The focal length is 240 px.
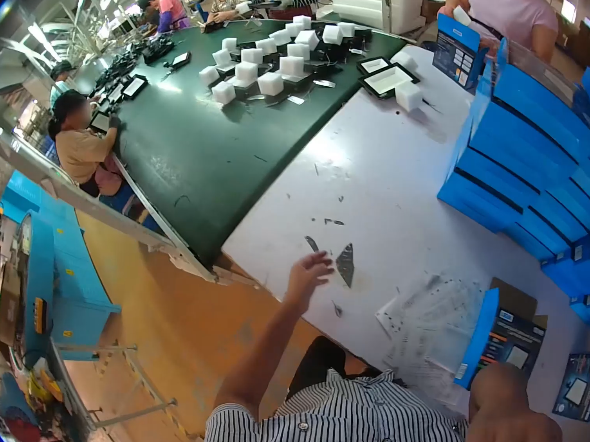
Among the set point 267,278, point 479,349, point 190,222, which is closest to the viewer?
point 479,349

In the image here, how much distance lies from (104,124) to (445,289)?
1.840m

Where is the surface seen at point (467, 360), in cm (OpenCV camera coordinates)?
(38.0, 30.8, 36.2)

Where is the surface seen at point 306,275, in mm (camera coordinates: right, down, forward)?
(20, 94, 407)

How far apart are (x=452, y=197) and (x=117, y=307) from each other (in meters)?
2.265

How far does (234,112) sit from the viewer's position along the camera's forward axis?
84.9 centimetres

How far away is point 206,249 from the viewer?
0.645 meters

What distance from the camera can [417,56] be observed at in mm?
741

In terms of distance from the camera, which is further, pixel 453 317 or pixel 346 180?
pixel 346 180

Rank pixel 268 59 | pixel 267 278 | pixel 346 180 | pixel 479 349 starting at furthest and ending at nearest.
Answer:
pixel 268 59, pixel 346 180, pixel 267 278, pixel 479 349

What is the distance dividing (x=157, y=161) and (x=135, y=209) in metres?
0.839

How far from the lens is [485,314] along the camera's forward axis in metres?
0.383

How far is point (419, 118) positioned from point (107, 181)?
65.59 inches

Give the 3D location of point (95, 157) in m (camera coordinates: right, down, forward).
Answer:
(-1.122, -0.367, 0.966)

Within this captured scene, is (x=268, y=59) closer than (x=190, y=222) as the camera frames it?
No

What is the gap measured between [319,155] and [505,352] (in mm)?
699

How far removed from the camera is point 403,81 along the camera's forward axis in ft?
2.061

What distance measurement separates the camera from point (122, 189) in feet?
4.113

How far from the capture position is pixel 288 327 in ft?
1.246

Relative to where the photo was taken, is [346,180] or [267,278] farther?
[346,180]

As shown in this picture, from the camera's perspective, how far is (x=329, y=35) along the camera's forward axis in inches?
30.12

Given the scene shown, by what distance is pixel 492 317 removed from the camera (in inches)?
13.88

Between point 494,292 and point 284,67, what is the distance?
948mm
